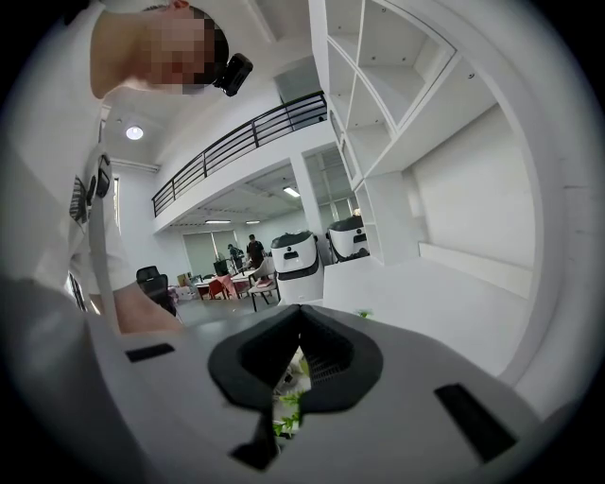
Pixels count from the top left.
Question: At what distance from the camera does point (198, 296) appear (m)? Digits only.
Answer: 3.63

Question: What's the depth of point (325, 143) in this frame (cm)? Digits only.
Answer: 203

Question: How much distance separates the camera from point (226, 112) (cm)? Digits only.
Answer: 260

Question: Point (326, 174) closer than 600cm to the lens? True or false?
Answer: True.

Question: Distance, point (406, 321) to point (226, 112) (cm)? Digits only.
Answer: 458

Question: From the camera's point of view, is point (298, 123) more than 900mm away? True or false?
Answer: True.

